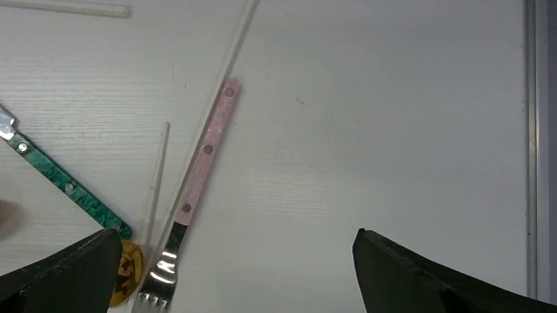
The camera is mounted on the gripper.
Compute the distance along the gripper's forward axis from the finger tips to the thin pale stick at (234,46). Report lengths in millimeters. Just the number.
196

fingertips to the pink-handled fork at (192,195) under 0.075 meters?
No

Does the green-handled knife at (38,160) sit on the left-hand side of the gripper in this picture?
Yes

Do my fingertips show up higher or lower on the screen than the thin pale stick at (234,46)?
Lower

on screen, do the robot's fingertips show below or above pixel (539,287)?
Above

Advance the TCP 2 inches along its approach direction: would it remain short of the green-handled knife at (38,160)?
Yes

